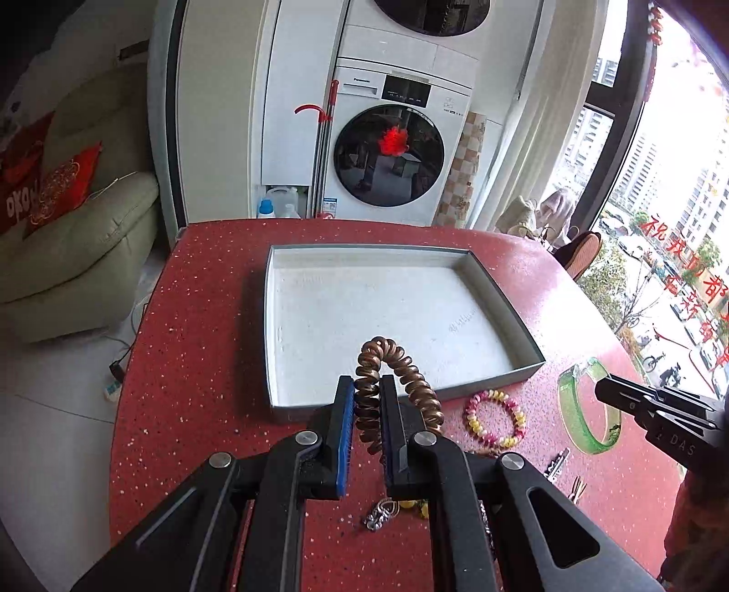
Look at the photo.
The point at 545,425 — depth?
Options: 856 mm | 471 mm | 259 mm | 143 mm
259 mm
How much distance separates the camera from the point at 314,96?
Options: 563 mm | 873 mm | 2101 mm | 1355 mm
873 mm
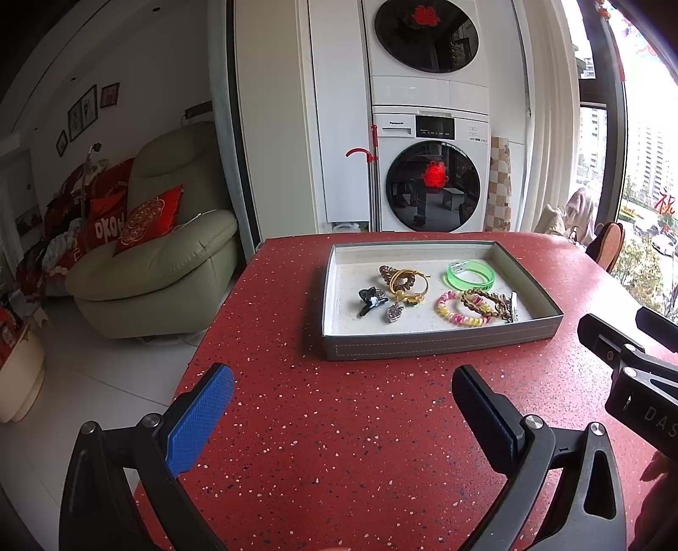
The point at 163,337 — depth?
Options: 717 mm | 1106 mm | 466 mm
1106 mm
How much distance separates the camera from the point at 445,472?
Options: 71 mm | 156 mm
156 mm
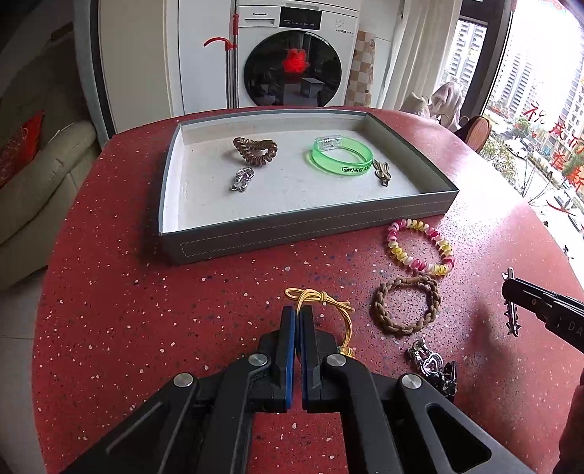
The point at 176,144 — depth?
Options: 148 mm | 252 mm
252 mm
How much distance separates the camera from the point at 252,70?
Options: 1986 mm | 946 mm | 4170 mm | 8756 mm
946 mm
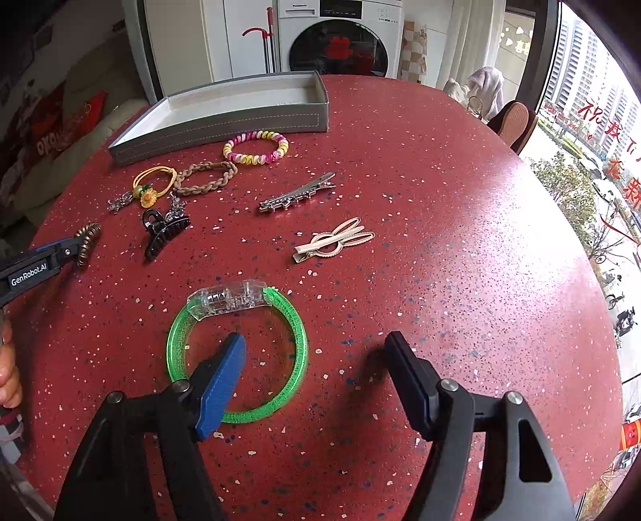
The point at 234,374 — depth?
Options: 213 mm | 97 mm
97 mm
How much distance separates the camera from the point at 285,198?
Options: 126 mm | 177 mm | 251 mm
177 mm
